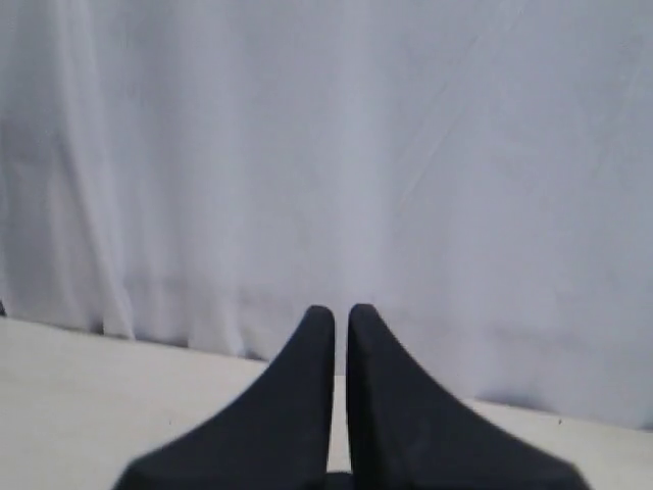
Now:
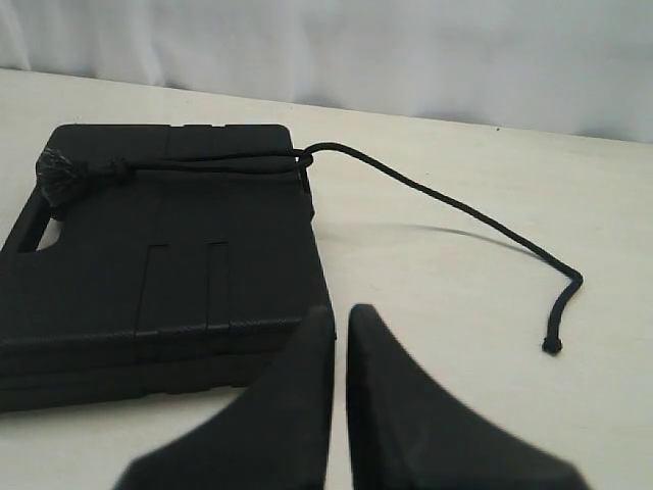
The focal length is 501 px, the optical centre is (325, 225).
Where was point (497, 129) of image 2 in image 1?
[559, 420]
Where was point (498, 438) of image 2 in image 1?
on the gripper
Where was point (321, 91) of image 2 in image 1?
hidden
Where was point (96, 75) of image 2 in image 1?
[187, 342]
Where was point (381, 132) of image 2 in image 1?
hidden
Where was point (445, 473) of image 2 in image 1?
on the gripper
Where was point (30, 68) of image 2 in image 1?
[134, 338]
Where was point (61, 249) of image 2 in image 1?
out of view
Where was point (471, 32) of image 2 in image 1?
[525, 334]
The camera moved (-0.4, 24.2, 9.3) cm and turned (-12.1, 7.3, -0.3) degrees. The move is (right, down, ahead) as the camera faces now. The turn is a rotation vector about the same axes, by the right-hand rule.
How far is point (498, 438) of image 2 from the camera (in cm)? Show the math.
Match in image 1: it moves with the camera, so can't triangulate
Estimated depth: about 6.4 cm
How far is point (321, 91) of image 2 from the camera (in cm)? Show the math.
Match in image 1: hidden, so can't triangulate
Estimated depth: about 71.8 cm
